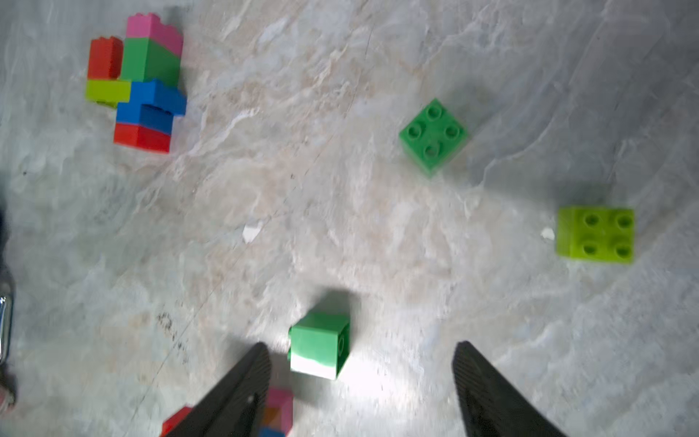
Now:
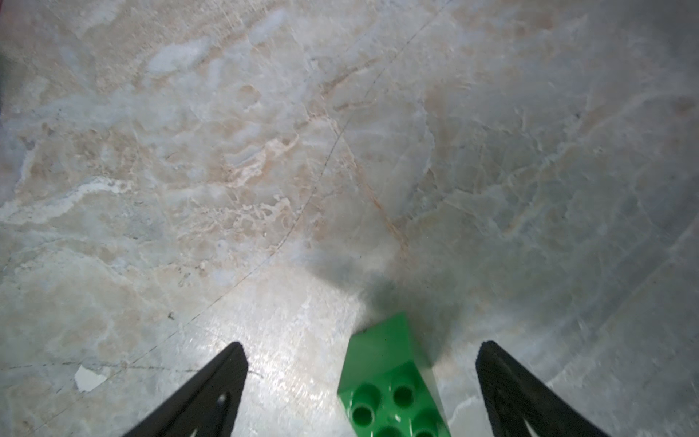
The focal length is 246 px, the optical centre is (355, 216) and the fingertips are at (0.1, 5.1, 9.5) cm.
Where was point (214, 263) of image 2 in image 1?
[312, 134]
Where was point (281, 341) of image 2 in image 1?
[360, 168]
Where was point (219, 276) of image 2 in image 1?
[316, 141]
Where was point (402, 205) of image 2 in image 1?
[416, 58]
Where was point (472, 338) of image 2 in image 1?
[482, 121]
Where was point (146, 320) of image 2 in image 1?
[279, 184]
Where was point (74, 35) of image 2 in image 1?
[220, 42]
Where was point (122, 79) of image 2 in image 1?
[246, 54]
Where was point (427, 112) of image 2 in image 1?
[419, 0]
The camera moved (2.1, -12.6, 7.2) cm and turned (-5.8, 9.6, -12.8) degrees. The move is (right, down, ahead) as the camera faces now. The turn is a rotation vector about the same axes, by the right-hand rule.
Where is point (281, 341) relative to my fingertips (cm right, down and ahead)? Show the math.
Match in image 1: (360, 168)
Lens distortion: small
With the camera's turn undone = (360, 168) rotated by (5.8, -9.6, 12.8) degrees = (332, 139)
Parallax in y = 139 - 341 = -202 px
Pixels from centre = 139 - 216 = -77 px
Depth = (focal length * move down - pixels from centre * move ahead) / parallax = (246 * (-12.6) - (-77) * 7.2) / (-202) = (-3099.6 - (-554.4)) / (-202) = -2545.2 / (-202) = 12.6 cm
Right of the camera ≈ -3.8 cm
Down from the camera ≈ 6.0 cm
Offset = (right, down, depth) - fingertips = (-3.8, 6.0, 12.6) - (0.1, 5.1, 9.5) = (-3.9, 0.9, 3.1) cm
Between the fingers? no
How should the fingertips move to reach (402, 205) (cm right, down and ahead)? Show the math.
Match in image 1: (416, 58)
Lens distortion: small, but non-square pixels can throw off triangulation
Depth by eye ≈ 12.5 cm
Right of the camera = (x - centre x) * depth / focal length = (402 - 355) * 12.5 / 246 = 2.4 cm
Down from the camera = (y - centre y) * depth / focal length = (205 - 216) * 12.5 / 246 = -0.6 cm
Offset = (right, down, depth) - fingertips = (2.4, -0.6, 12.5) - (0.1, 5.1, 9.5) = (2.3, -5.7, 3.0) cm
Between the fingers? no
